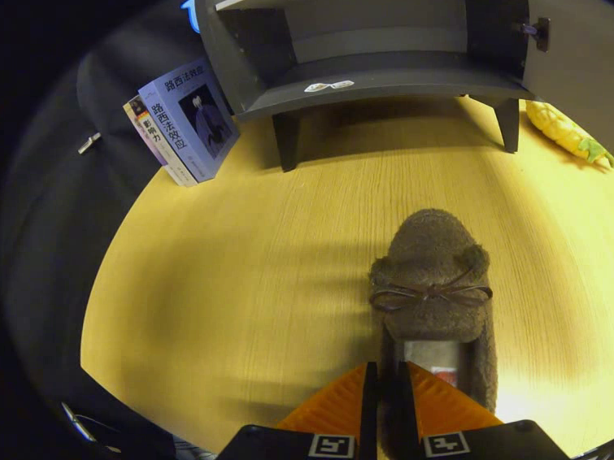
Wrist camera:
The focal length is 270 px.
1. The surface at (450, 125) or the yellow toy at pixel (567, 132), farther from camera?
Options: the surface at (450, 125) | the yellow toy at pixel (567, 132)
the surface at (450, 125)
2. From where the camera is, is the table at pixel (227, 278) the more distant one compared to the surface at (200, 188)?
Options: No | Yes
No
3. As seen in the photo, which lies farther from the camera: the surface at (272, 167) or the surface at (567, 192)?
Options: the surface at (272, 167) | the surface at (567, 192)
the surface at (272, 167)
